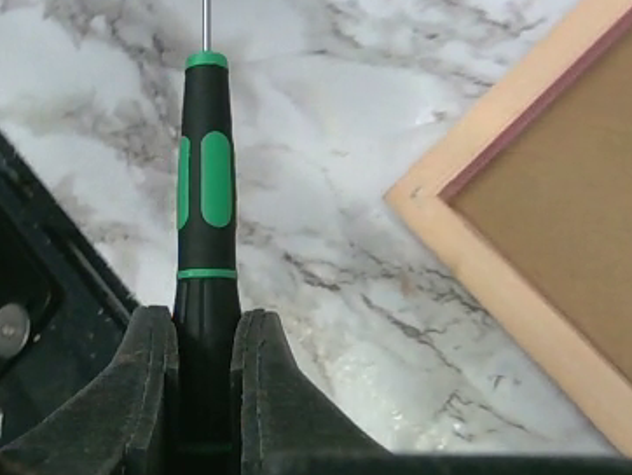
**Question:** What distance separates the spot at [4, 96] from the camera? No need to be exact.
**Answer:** 0.41 m

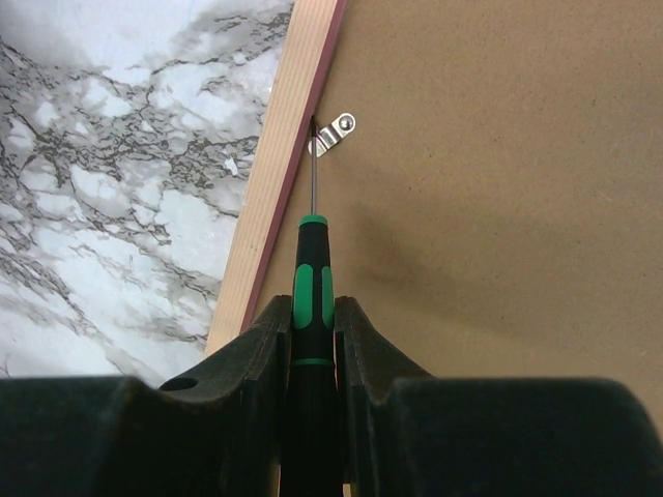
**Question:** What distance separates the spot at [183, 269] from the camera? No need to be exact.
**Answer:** 0.22 m

